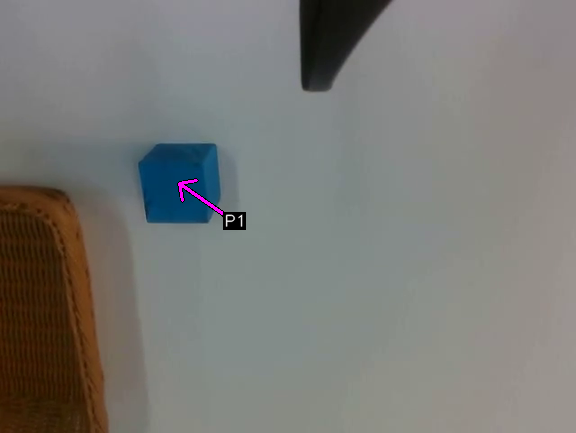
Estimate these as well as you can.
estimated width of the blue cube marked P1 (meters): 0.063
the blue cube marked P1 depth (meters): 0.410
